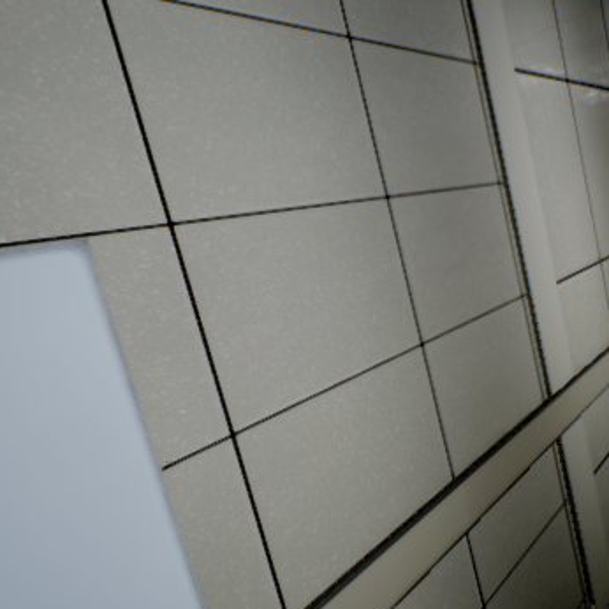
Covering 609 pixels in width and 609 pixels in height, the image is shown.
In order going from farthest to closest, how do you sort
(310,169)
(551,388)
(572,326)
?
1. (572,326)
2. (551,388)
3. (310,169)

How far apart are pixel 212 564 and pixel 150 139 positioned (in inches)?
36.4

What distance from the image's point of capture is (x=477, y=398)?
6.71ft

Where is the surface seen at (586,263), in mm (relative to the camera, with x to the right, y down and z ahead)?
(1550, -211, 3047)

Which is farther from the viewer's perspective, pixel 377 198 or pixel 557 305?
pixel 557 305

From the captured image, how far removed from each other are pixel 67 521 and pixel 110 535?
0.07m

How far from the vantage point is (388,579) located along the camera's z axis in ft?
4.89

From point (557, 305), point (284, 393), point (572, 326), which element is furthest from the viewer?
point (572, 326)

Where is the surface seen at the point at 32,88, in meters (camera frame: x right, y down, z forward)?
(-0.50, -0.39, 1.11)

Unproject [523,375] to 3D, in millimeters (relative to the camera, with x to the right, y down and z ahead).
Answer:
(936, 312, 2331)

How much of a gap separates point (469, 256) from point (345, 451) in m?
1.00

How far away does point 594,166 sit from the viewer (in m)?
3.32

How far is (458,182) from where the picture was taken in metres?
2.17

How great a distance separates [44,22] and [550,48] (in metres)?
2.71

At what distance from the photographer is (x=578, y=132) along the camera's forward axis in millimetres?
3199

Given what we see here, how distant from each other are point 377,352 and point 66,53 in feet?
3.47

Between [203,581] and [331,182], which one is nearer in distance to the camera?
[203,581]

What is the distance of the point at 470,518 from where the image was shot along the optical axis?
182 cm

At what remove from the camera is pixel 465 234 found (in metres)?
2.15

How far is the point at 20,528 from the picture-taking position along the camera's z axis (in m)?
0.76

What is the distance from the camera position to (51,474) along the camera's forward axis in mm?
801

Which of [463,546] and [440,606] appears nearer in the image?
[440,606]

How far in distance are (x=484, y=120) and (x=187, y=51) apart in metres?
1.45
